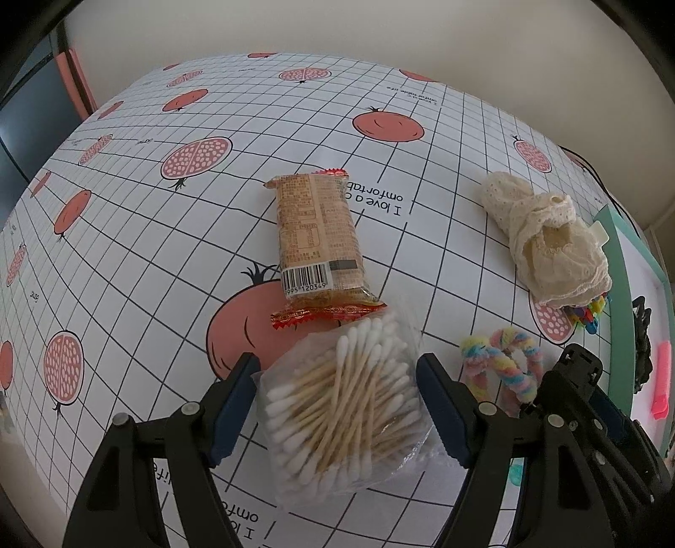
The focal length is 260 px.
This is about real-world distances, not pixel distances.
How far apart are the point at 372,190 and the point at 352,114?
0.425ft

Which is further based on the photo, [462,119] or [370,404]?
[462,119]

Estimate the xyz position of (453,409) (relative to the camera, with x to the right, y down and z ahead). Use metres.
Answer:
(0.039, 0.039, 0.072)

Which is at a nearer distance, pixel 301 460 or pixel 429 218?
pixel 301 460

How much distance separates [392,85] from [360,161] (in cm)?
20.4

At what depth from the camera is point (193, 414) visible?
0.222 ft

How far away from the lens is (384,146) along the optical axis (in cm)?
21.4

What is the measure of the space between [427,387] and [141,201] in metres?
0.294

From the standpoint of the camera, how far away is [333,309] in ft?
0.444

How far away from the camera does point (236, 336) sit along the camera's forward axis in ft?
0.480

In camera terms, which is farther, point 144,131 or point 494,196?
point 144,131

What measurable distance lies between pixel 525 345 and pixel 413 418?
8.3 centimetres

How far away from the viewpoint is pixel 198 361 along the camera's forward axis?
142mm

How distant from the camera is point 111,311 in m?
0.156

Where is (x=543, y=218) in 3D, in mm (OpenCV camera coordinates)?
(138, -48, 124)

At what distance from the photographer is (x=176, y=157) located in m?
0.231

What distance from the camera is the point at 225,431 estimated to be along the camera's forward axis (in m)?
0.069

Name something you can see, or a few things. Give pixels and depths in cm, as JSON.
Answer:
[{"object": "orange-brown wrapped biscuit packet", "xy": [320, 240], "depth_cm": 14.3}, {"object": "grid-pattern pomegranate-print tablecloth", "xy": [168, 236], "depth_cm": 18.4}]
